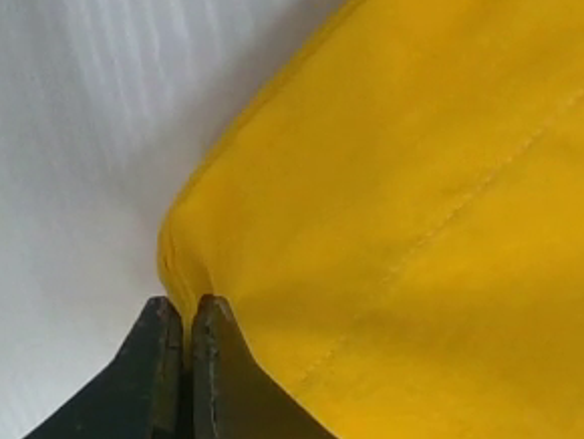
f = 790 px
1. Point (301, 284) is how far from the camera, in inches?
That's 6.2 inches.
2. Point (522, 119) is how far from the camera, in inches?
That's 5.8 inches.
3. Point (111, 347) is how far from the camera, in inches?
That's 6.9 inches.
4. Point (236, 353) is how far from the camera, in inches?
That's 4.4 inches.
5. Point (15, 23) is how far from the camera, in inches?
That's 5.2 inches.
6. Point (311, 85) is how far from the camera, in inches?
That's 5.6 inches.
